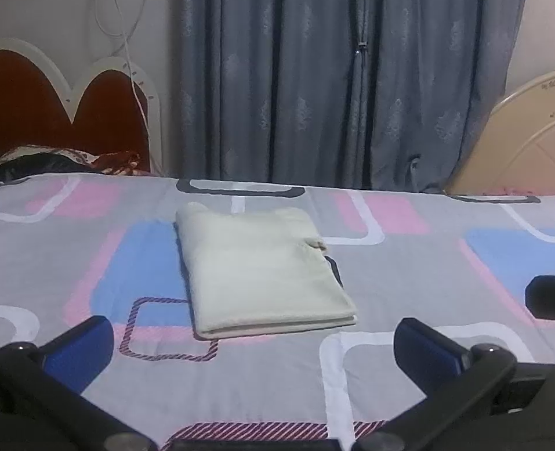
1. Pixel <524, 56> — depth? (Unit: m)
1.561 m
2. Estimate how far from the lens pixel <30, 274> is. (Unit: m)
0.528 m
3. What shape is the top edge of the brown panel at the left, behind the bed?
Its top edge is curved into rounded arches that dip to a point between them.
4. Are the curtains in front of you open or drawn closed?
Drawn closed
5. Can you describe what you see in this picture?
A folded cream cloth lies on a bed covered with a grey, pink and blue patterned sheet, with dark grey-blue curtains behind it and your dark gripper fingers in the foreground.
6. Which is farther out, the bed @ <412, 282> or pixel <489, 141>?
Pixel <489, 141>
